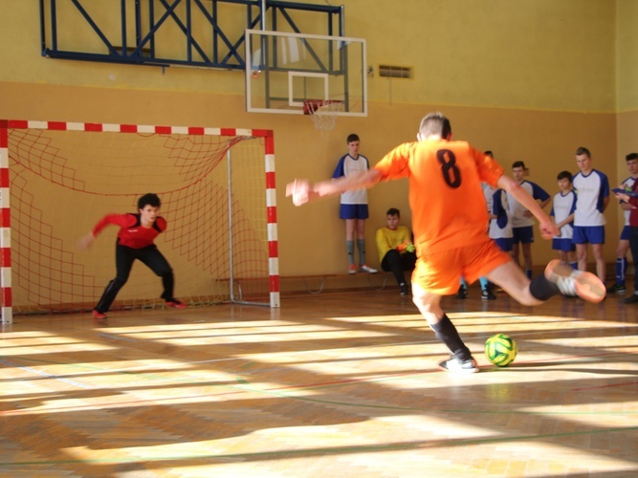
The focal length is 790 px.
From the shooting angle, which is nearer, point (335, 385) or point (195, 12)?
point (335, 385)

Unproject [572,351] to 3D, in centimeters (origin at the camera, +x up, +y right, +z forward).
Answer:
(-91, 205, 641)

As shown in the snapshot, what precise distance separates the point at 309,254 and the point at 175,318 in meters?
3.66

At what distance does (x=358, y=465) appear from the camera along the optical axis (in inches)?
134

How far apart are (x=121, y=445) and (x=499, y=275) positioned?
8.29ft

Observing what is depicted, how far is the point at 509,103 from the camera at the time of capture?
14.3 metres

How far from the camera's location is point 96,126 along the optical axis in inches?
387

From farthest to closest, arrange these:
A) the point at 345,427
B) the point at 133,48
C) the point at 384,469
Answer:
the point at 133,48, the point at 345,427, the point at 384,469

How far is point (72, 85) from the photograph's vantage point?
36.4ft

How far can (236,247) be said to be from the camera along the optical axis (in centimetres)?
1213

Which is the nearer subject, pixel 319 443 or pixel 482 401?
pixel 319 443

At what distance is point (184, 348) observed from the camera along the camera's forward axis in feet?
23.0

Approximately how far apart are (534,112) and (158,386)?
11039 millimetres

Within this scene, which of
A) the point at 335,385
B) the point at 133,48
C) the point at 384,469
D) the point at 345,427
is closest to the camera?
the point at 384,469

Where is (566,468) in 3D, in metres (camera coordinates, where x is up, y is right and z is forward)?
(-0.95, 1.03, 3.28)

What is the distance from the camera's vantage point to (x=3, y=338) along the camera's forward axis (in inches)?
311

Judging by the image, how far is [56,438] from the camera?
3962 millimetres

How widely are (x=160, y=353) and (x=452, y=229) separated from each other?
302 centimetres

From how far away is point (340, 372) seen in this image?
5677 mm

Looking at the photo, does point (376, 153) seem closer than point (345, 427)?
No

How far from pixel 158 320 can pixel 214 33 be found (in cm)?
477

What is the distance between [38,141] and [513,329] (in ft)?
22.8

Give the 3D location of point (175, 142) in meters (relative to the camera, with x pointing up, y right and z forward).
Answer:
(1.43, -2.14, 11.76)
